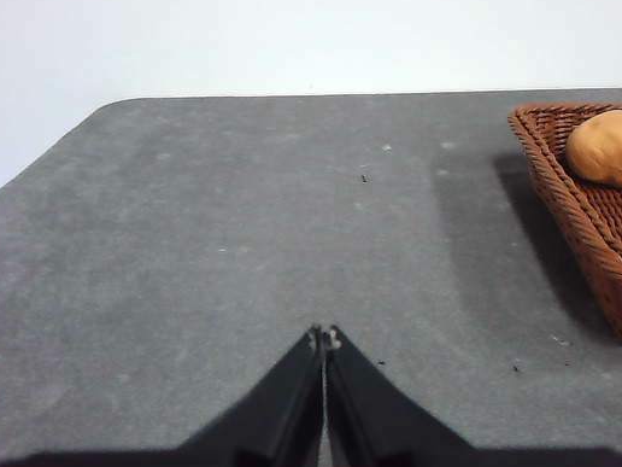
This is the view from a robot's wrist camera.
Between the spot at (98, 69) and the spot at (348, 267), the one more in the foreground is the spot at (348, 267).
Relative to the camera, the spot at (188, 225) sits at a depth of 45cm.
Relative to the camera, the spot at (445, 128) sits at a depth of 62cm.
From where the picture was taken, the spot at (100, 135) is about 65cm away.
